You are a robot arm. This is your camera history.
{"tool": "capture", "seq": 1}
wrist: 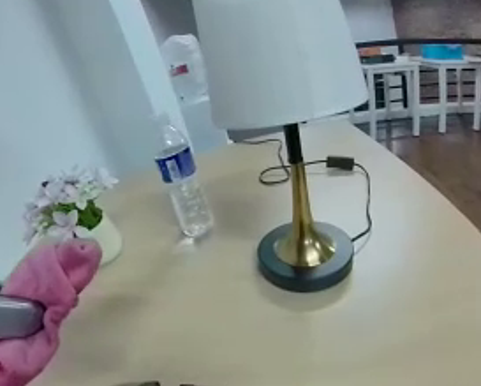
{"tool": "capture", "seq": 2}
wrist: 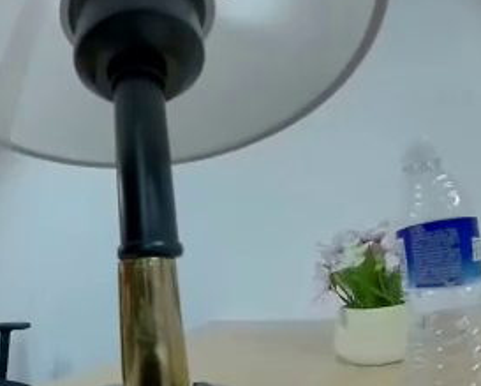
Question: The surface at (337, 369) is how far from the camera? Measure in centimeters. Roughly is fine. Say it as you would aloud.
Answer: Thirty-one centimetres

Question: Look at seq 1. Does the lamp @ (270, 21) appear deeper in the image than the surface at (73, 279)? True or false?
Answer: True

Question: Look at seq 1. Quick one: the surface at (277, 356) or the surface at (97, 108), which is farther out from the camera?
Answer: The surface at (97, 108)

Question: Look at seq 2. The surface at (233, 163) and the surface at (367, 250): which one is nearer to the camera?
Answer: The surface at (367, 250)

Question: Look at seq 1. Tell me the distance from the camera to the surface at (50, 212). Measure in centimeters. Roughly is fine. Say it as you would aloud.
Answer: Thirty-eight centimetres

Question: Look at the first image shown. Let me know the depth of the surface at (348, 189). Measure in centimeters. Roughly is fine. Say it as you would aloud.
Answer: Fifty-four centimetres

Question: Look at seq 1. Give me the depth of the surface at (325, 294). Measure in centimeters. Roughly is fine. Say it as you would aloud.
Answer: Thirty-two centimetres

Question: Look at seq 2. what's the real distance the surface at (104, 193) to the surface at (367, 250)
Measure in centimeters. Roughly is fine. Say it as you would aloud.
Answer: One hundred two centimetres

